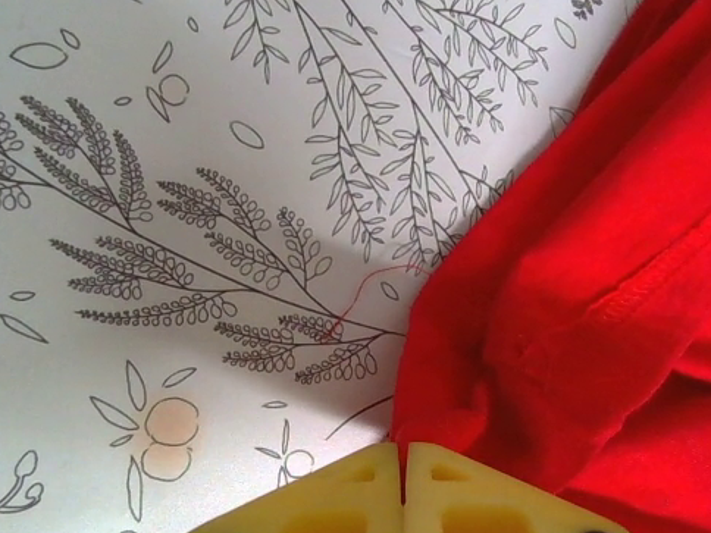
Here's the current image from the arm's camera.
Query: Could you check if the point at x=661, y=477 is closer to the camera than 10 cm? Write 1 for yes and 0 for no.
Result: 0
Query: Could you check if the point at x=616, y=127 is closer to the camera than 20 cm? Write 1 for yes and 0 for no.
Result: 1
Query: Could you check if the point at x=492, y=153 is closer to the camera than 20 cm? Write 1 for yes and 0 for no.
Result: 1
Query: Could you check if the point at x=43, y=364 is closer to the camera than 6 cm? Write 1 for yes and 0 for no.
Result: 0
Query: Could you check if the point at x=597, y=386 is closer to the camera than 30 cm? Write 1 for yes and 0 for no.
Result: 1
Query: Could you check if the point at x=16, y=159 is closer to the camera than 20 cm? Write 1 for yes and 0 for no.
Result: 1
